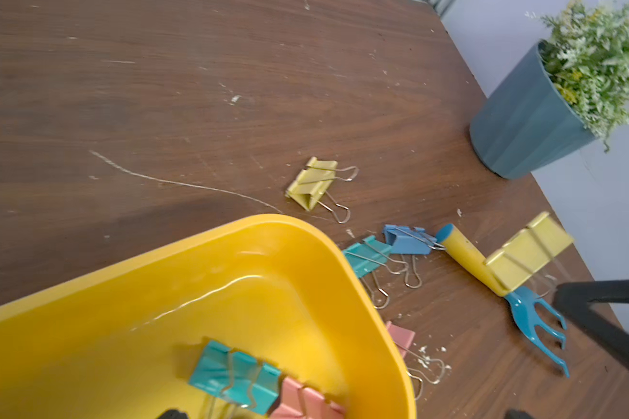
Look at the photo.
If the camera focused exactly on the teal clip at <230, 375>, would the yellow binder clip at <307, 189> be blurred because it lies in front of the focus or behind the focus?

behind the focus

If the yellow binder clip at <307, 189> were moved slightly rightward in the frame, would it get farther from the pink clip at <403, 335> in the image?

no

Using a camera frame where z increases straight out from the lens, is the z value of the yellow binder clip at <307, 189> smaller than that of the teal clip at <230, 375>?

no

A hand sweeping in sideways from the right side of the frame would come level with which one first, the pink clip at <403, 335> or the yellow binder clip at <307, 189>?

the pink clip

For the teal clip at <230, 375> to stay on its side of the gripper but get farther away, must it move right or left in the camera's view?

left

